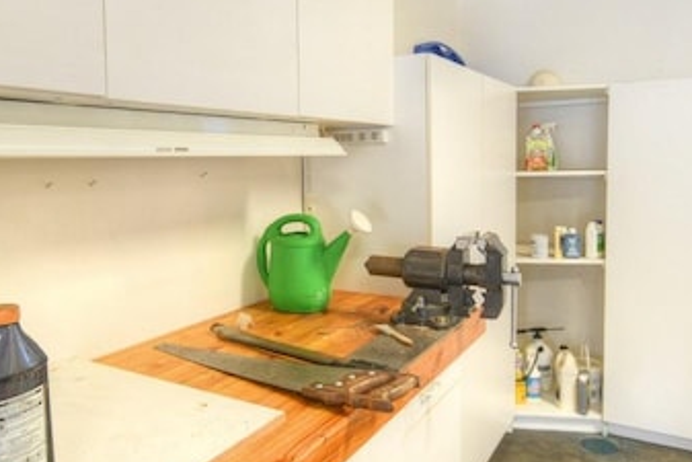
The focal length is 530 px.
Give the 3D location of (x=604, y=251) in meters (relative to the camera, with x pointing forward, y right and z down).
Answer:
(2.77, 1.29, 0.08)

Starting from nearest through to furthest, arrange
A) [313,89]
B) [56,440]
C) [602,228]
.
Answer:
[56,440] → [313,89] → [602,228]

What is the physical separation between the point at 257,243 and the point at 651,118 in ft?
6.41

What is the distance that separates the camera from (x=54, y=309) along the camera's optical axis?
3.81ft

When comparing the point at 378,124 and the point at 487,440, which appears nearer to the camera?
the point at 378,124

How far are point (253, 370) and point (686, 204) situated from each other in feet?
7.35

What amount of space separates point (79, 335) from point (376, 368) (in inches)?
26.8

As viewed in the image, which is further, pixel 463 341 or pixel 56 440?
pixel 463 341

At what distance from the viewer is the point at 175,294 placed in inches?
57.4

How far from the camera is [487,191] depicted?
90.9 inches

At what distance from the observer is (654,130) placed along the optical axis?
2494mm

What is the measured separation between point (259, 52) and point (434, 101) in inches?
29.5

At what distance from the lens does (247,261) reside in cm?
171

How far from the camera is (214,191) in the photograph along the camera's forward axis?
1.56 meters

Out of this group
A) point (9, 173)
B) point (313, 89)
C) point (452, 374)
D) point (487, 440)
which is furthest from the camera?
point (487, 440)

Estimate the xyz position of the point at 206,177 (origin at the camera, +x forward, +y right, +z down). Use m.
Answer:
(1.53, -0.42, -0.16)

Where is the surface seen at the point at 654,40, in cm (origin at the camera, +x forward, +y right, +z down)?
(281, 164, -104)

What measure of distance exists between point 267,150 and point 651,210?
2.09 meters

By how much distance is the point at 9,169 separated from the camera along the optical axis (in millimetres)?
1045

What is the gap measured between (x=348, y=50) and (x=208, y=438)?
1.05 m

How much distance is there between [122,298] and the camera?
1.31 meters

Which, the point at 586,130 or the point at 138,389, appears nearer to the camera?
the point at 138,389

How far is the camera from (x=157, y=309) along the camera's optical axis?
4.61 ft
